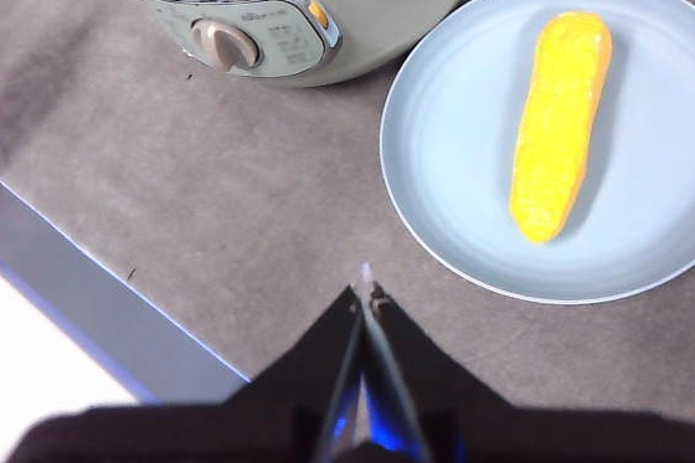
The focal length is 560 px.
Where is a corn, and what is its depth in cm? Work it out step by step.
Pixel: (560, 122)
Endpoints: (534, 242), (581, 13)
Size in the image = sqrt((581 - 534)**2 + (242 - 13)**2) = 234 px
Real size ~ 13.1 cm
Distance from the camera = focal length * real size / size in the image = 560 * 13.1 / 234 = 31.4 cm
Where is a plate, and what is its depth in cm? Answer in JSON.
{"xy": [690, 142], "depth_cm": 30.5}
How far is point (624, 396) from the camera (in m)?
0.278
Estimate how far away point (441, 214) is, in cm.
33.2
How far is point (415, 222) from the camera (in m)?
0.321
